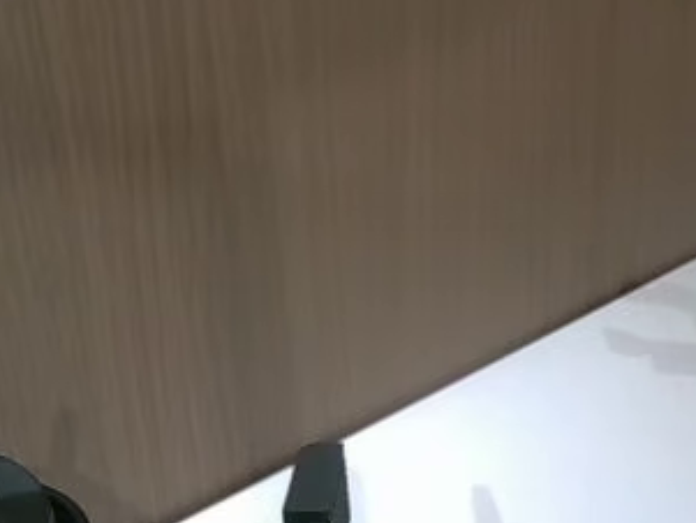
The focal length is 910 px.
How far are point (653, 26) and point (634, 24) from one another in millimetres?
23

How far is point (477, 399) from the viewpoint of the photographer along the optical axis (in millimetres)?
519

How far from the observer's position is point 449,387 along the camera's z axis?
0.531 m

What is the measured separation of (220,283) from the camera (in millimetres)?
412

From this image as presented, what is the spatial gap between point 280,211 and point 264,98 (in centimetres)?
5.2

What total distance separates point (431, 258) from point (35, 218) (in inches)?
8.47

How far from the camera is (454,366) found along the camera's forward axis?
0.540 m

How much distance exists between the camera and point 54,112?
0.345m

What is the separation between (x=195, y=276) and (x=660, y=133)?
1.211 feet

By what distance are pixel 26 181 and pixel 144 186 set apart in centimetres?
4.6

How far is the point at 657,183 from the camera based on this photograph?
63.7 centimetres

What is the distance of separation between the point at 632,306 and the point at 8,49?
0.444 metres

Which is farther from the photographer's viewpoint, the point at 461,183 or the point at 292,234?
the point at 461,183

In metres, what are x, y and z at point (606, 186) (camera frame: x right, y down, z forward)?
(0.173, -0.051, 0.594)

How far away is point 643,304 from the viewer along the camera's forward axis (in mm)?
629

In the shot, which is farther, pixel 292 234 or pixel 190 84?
pixel 292 234

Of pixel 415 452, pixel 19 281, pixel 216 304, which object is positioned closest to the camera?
pixel 19 281

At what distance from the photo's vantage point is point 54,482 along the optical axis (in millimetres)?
387

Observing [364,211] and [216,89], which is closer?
[216,89]

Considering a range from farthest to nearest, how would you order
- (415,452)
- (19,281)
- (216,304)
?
(415,452)
(216,304)
(19,281)

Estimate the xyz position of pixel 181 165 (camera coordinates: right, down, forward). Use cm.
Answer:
(-6.6, -3.9, 38.5)

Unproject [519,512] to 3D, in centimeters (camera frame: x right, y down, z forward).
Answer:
(8.0, 11.8, 42.0)

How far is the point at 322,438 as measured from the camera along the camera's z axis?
483mm
